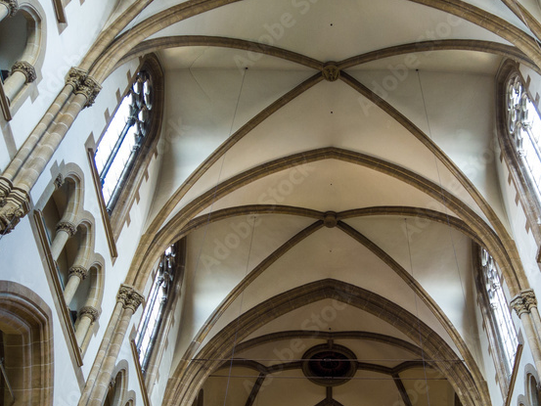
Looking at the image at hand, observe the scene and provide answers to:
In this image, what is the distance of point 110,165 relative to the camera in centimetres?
1562

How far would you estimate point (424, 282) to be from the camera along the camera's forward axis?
20710mm

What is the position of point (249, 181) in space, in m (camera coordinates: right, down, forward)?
(-0.46, -0.49, 18.75)

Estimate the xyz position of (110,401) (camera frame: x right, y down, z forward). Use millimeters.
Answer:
(-3024, 3764, 15253)

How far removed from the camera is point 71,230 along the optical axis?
1310 centimetres

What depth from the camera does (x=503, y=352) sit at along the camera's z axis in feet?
58.5

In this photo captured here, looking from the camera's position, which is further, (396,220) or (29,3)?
(396,220)

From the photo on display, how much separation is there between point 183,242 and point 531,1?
10.7 meters

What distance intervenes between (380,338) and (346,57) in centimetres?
932

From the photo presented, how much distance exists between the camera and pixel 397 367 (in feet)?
79.1

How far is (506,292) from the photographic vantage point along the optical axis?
17268 mm

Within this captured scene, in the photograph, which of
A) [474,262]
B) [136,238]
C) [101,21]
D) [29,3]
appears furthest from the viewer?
[474,262]

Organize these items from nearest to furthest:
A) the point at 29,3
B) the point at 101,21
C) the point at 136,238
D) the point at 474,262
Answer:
the point at 29,3 < the point at 101,21 < the point at 136,238 < the point at 474,262

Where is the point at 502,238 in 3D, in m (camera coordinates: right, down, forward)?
(4.90, 0.74, 16.53)

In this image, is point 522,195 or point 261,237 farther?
point 261,237

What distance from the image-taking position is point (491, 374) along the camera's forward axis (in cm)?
1887

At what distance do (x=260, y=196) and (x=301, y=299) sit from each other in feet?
13.3

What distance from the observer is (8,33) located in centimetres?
1185

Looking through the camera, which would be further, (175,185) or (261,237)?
(261,237)

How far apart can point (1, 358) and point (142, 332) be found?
5846 mm

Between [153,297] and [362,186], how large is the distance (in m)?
5.74

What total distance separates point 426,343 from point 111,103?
1081cm

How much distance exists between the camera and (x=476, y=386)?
19.2 meters
